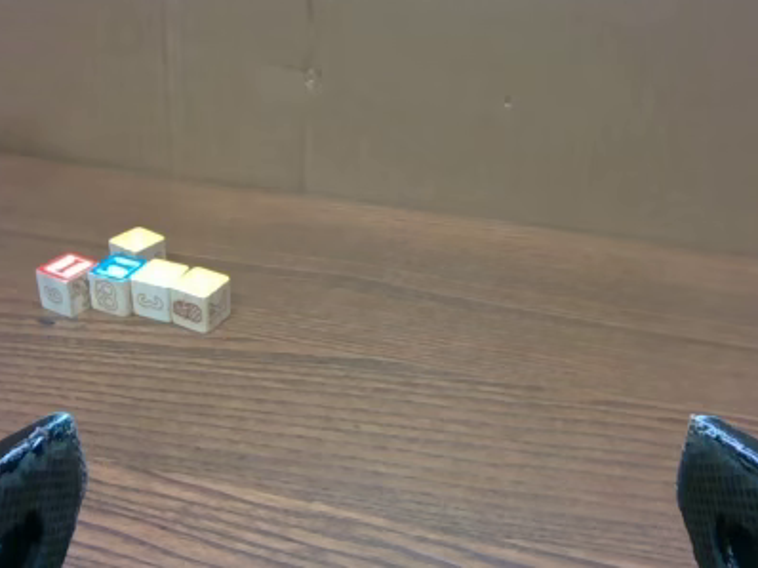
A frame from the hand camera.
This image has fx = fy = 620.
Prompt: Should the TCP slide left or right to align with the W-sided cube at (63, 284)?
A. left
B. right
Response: A. left

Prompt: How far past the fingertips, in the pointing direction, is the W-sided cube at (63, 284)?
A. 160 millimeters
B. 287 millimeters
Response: B. 287 millimeters

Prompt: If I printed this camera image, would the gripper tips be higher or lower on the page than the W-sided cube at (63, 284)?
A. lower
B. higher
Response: A. lower

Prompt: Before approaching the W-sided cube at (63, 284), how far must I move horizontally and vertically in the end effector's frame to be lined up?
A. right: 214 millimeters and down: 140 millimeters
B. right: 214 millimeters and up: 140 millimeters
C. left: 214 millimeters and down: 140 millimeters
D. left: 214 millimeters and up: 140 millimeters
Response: C. left: 214 millimeters and down: 140 millimeters

